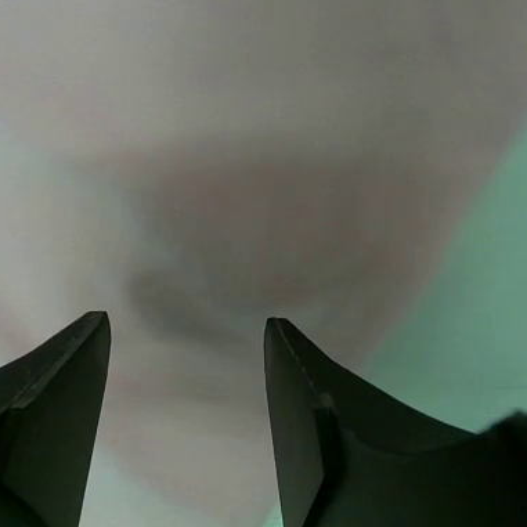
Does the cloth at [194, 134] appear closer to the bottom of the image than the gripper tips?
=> no
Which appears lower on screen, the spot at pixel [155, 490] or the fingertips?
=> the spot at pixel [155, 490]
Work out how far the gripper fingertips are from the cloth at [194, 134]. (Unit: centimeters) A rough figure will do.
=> 5
